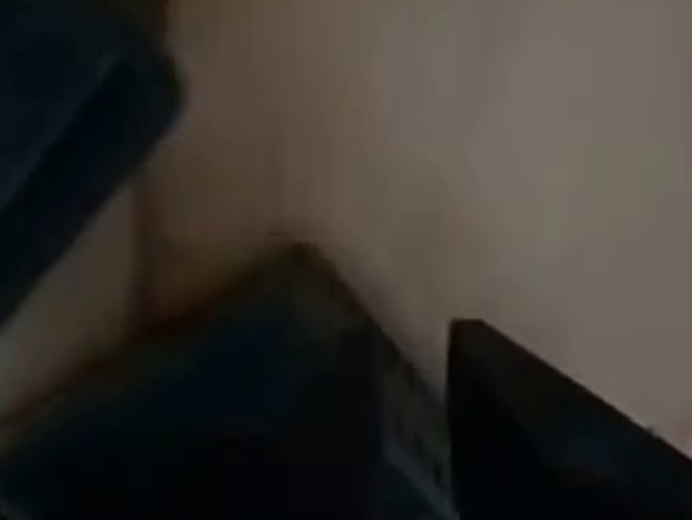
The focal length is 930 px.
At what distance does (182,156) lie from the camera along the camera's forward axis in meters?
0.200

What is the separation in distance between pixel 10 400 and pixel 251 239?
0.087 m

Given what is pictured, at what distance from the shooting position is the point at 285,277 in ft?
0.686

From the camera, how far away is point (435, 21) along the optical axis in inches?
6.97

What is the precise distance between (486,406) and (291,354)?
0.131m

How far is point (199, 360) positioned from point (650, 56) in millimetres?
120

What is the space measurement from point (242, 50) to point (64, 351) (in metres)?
0.095

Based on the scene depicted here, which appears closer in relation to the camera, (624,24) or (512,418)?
(512,418)

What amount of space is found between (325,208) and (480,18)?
0.053 metres

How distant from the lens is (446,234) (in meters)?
0.202

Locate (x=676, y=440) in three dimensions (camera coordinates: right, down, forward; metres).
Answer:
(0.079, 0.043, 0.225)

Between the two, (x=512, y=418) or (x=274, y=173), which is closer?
(x=512, y=418)

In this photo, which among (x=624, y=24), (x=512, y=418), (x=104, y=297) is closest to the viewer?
(x=512, y=418)

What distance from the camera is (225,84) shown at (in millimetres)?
190

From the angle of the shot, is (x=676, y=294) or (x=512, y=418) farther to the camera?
(x=676, y=294)

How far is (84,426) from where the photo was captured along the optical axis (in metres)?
0.234

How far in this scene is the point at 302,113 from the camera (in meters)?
0.191

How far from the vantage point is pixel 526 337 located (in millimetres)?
214

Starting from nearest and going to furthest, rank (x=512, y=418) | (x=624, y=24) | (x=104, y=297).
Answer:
1. (x=512, y=418)
2. (x=624, y=24)
3. (x=104, y=297)

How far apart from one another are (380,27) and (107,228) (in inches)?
3.13

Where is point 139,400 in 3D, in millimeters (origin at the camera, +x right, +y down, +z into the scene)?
(-50, 34, 228)

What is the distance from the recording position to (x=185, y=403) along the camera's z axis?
0.226 metres

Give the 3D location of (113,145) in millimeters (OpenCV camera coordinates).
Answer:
(-47, -23, 188)
